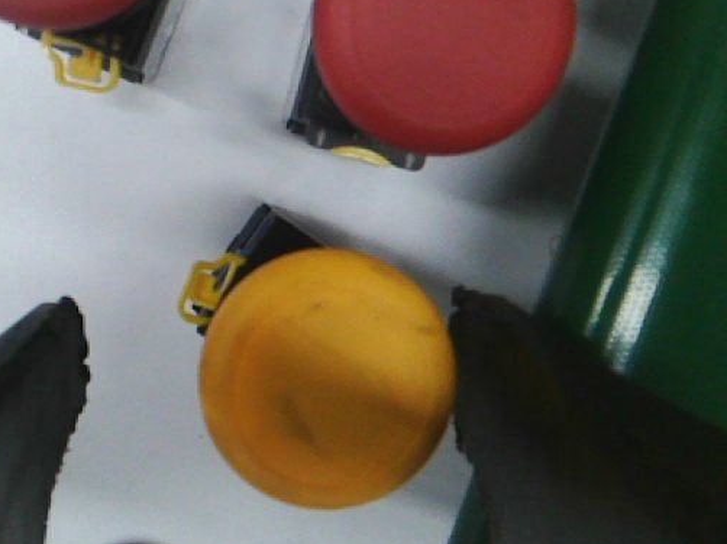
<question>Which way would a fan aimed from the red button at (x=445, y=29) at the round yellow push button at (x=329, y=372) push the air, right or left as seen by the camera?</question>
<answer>left</answer>
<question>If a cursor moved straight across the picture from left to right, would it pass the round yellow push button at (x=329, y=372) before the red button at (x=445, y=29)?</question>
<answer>yes</answer>
